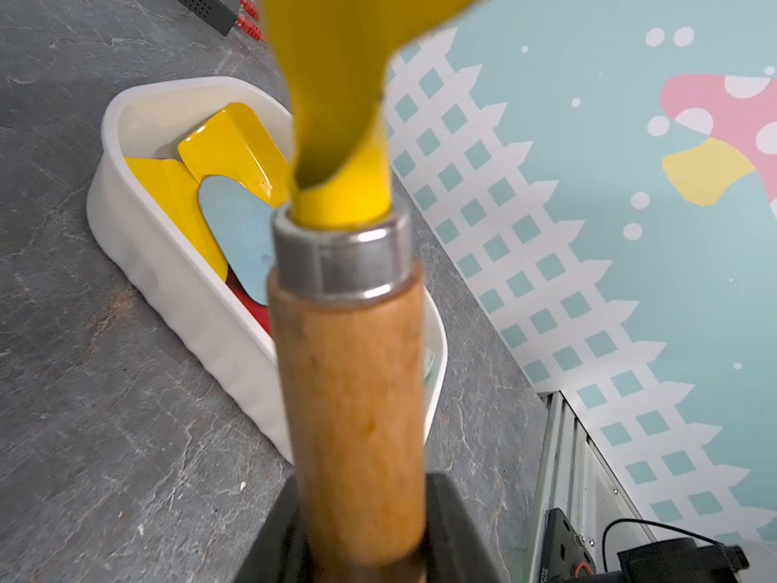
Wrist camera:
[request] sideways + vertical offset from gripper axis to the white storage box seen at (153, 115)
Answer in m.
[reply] To line the gripper up with the white storage box seen at (153, 115) in its own frame, it should move 0.119 meters to the left and 0.047 meters up.
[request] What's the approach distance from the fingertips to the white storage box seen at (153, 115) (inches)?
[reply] That'd be 7.3 inches.
